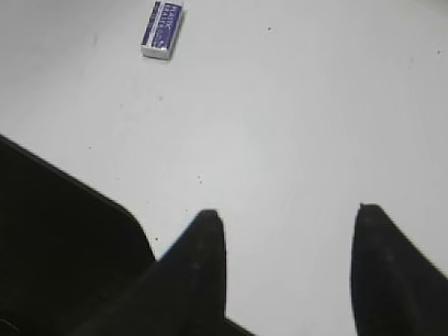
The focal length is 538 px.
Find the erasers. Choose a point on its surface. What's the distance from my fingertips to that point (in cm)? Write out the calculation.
Where the fingertips would meet: pixel (292, 250), depth ≈ 12.1 cm
Erasers: pixel (161, 28), depth ≈ 38.5 cm
Ahead = object depth - fingertip depth = 38.5 - 12.1 = 26.4 cm
Right of the fingertips ≈ -9.6 cm
Down from the fingertips ≈ -10.3 cm
Distance = √(ahead² + right² + down²) = √(26.4² + (-9.6)² + (-10.3)²) = 29.9 cm
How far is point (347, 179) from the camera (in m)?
0.354
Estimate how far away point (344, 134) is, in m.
0.370
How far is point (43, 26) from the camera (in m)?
0.387
